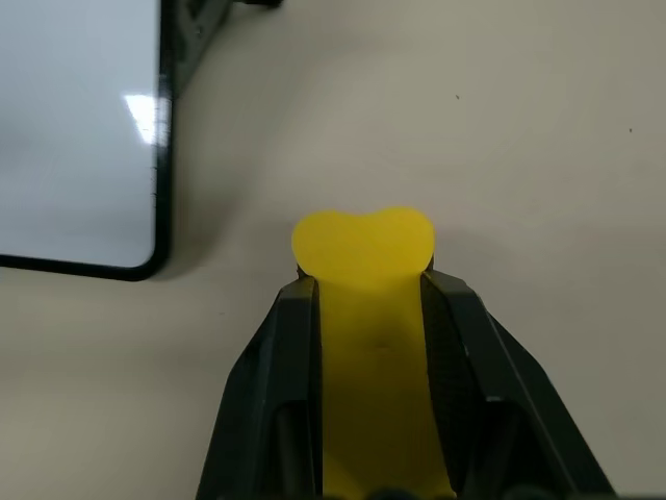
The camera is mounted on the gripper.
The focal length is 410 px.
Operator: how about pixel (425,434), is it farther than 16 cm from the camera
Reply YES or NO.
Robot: NO.
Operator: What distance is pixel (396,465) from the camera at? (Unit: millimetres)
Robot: The camera is 79 mm from pixel (396,465).
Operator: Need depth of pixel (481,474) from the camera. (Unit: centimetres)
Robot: Pixel (481,474) sits about 7 cm away.
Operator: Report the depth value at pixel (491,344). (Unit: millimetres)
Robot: About 67 mm from the camera.
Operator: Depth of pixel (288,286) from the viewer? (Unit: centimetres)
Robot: I'd estimate 9 cm.
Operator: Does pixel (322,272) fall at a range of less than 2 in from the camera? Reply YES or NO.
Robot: NO.
